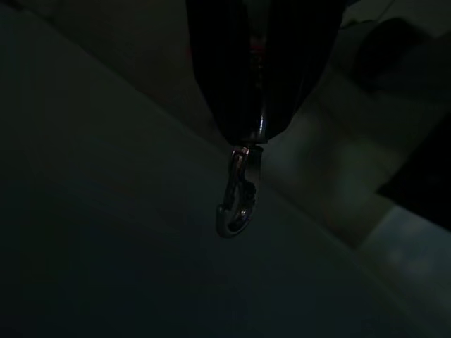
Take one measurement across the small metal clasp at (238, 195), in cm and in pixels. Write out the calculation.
Actual size ≈ 3.3 cm
Opposite edges: (227, 238), (252, 147)
Size in pixels = sqrt((252 - 227)^2 + (238 - 147)^2) = 94 px
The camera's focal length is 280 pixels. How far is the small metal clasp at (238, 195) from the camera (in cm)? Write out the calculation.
Distance from the camera = focal length * actual size / size in pixels = 280 * 3.3 / 94 = 9.8 cm
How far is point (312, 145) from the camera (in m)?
0.818
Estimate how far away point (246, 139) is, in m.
0.093
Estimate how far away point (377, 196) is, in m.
0.889
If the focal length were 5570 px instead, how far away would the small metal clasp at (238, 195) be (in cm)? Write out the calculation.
Distance from the camera = focal length * actual size / size in pixels = 5570 * 3.3 / 94 = 195.5 cm
